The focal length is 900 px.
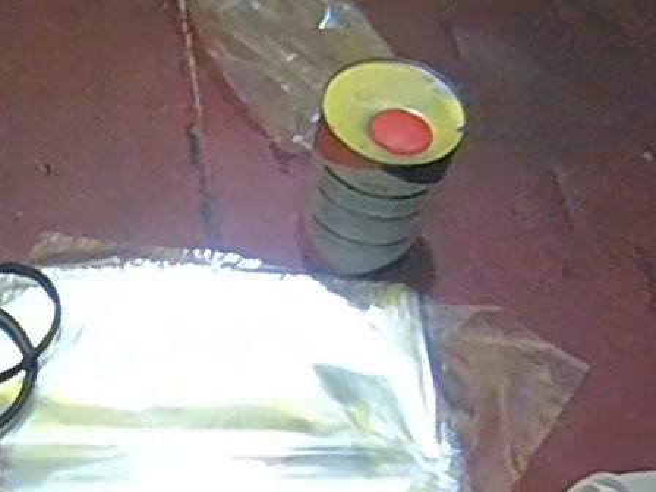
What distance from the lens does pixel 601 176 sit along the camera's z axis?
812 millimetres

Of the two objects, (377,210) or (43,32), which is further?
(43,32)

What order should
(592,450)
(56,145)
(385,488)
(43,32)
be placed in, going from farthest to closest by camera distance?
(43,32)
(56,145)
(592,450)
(385,488)

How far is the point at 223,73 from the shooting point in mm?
800

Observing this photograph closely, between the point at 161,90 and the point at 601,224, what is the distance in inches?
16.12

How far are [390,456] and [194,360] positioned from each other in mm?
165

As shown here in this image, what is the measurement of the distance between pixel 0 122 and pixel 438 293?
0.414 m

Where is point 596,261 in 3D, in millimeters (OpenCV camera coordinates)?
(230, 14, 805)

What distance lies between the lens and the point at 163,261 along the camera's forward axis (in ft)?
2.262

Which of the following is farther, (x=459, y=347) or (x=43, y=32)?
(x=43, y=32)

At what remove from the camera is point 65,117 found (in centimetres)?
79.4

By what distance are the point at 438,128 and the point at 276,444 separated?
244 mm

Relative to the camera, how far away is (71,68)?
0.837 metres

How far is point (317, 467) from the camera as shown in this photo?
23.94 inches

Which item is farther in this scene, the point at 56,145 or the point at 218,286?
the point at 56,145

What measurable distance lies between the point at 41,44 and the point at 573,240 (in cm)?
52.5

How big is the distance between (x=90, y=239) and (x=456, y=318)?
0.962 ft

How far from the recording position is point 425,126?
2.076 feet

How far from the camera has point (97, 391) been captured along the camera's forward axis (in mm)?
656

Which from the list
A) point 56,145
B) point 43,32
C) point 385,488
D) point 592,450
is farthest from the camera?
point 43,32

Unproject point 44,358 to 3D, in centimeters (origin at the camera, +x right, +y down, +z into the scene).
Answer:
(-20.9, 8.2, 64.2)

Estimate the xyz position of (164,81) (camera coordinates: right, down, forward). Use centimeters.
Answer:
(-15.3, -15.3, 83.3)

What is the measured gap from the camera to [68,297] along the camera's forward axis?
0.664 metres
